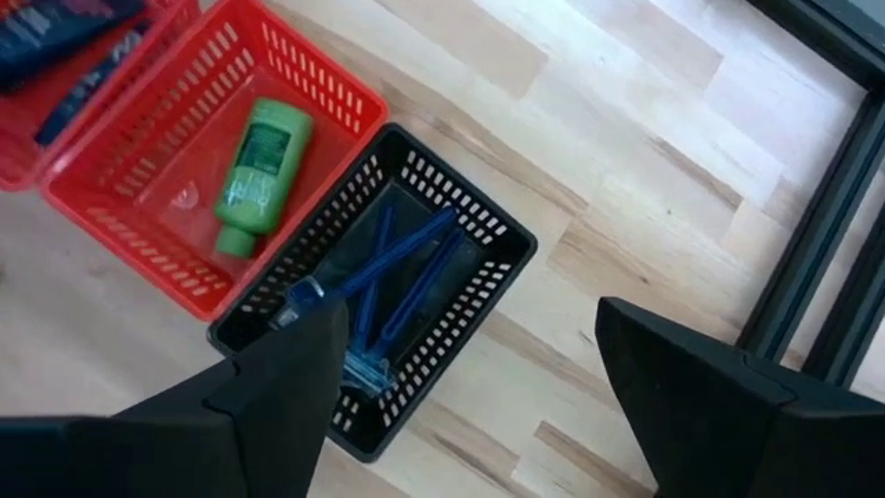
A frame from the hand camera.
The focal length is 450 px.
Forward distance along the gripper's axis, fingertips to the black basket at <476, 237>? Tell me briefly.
It's 0.186 m.
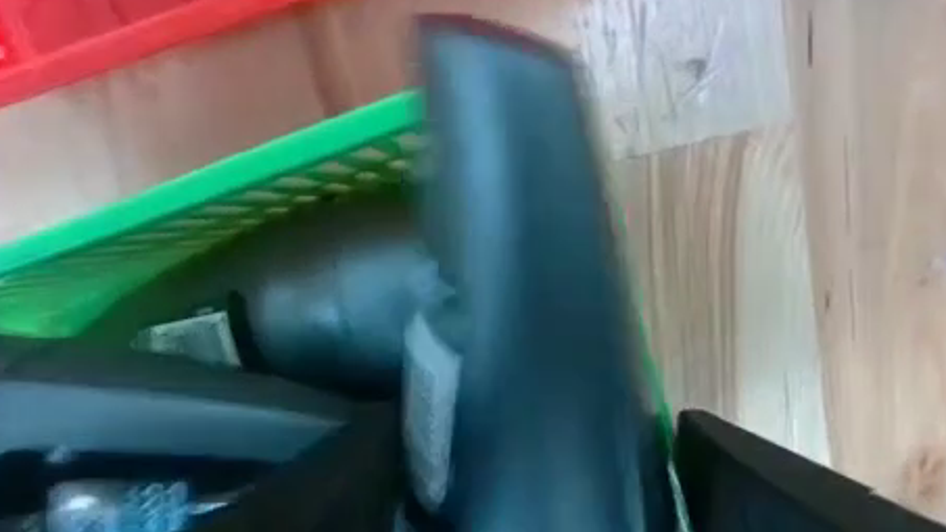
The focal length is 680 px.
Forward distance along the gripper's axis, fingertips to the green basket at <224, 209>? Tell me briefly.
It's 0.015 m.
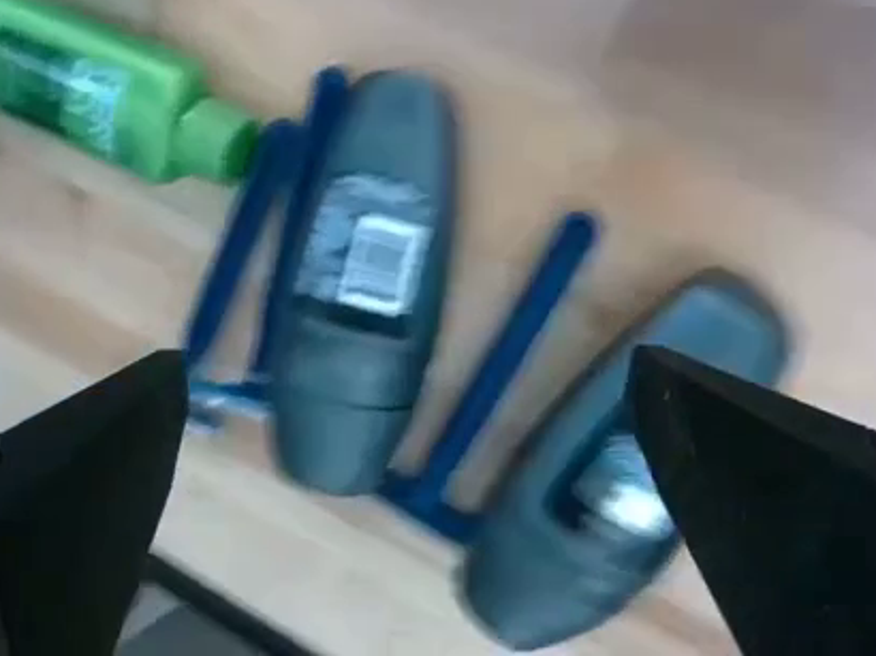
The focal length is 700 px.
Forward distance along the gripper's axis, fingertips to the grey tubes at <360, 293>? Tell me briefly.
It's 0.066 m.
